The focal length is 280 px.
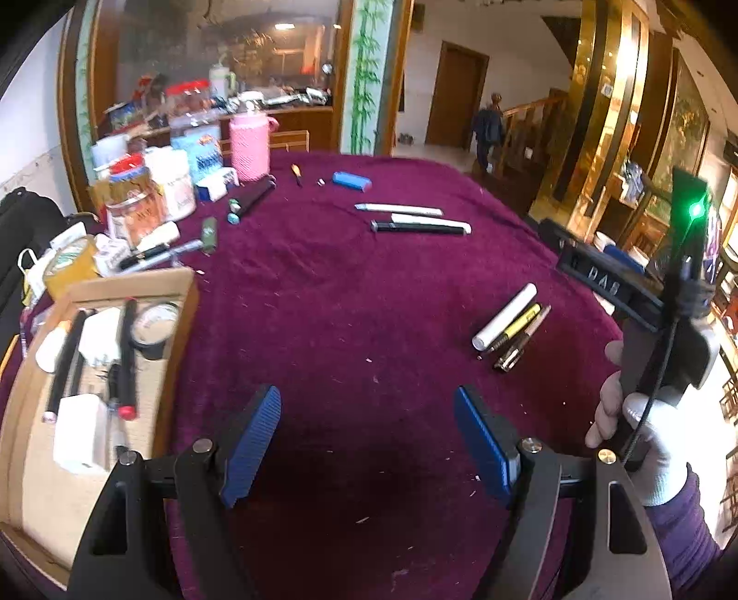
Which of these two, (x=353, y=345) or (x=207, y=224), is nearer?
(x=353, y=345)

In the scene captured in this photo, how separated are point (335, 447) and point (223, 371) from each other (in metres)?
0.107

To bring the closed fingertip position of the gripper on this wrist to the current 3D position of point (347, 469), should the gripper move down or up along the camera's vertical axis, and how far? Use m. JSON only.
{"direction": "down", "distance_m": 0.070}

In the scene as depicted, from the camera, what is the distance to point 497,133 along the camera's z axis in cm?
237.7

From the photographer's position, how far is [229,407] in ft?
0.601

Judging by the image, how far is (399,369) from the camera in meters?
0.228

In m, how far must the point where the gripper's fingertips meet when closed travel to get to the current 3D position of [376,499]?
0.089

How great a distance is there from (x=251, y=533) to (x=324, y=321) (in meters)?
0.187

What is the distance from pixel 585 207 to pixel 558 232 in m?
2.101

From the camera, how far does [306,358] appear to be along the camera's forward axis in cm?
22.6

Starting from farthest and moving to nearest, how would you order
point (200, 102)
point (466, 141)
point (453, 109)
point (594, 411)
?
point (466, 141) > point (453, 109) > point (200, 102) > point (594, 411)

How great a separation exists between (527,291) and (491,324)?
0.303ft

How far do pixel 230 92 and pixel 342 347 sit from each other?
137.3 cm

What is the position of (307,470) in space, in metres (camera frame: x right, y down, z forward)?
(-0.039, 0.104, 0.162)

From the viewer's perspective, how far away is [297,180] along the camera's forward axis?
49.9 cm

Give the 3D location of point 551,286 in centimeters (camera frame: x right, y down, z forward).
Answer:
(26.3, -3.3, 34.1)

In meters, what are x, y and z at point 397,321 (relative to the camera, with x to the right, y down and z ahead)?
(0.029, 0.010, 0.267)

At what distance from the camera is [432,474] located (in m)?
0.167

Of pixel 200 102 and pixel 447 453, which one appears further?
pixel 200 102

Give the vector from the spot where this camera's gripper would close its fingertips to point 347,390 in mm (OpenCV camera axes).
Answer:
(-15, 26, 79)

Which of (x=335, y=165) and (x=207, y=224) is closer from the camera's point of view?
(x=207, y=224)

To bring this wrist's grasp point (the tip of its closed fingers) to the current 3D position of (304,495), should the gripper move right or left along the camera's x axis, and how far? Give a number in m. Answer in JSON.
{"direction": "left", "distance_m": 0.039}

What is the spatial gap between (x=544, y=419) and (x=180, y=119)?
662mm

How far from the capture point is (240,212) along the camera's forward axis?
1.240 feet

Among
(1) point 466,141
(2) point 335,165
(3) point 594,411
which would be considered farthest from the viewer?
(1) point 466,141

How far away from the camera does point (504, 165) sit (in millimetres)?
2772

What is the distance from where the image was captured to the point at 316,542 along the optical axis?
0.415 ft
